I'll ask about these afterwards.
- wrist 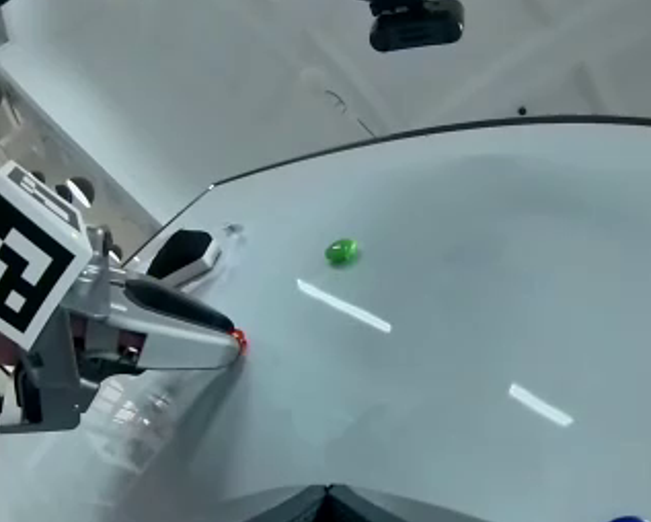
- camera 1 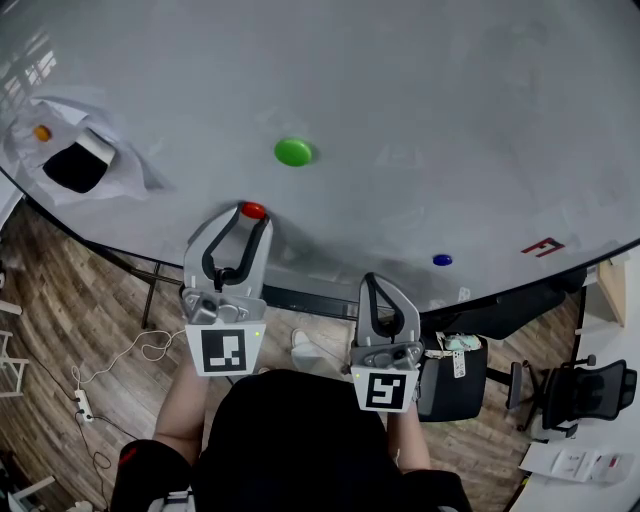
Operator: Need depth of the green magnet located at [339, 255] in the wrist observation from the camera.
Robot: That's 0.27m.
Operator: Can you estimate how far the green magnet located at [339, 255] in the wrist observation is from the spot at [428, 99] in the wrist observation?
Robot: Estimated: 2.55m.
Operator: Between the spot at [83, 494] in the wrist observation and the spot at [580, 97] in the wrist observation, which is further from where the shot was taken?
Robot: The spot at [580, 97] in the wrist observation lies farther out.
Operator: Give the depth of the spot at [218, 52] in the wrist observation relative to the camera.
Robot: Maybe 2.84m.
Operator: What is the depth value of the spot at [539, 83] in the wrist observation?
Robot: Its depth is about 1.74m.
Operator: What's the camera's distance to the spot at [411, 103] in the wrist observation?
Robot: 2.44m.
